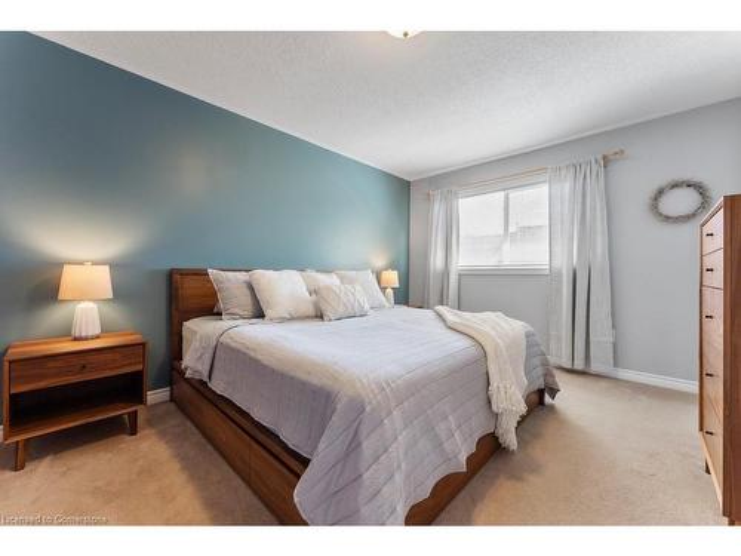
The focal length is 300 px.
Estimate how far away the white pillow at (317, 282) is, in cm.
273.6
